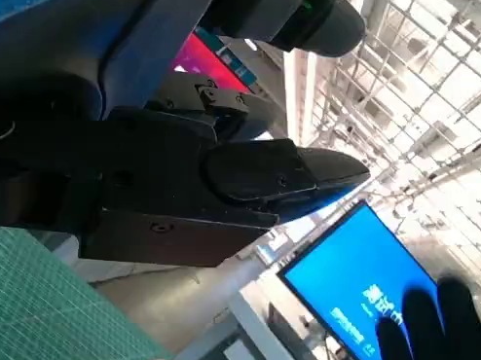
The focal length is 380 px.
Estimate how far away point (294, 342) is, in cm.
110.2
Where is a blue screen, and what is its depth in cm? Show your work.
Position in the image: (357, 292)
Opposite edges: (330, 330), (412, 256)
Span in pixels = √((412 − 330)² + (330 − 256)²) = 110 px
Real span ≈ 31.7 cm
Depth = focal length × real span / span in pixels = 380 × 31.7 / 110 = 109.5 cm
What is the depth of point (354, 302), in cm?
109.6
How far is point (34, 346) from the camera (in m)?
0.32
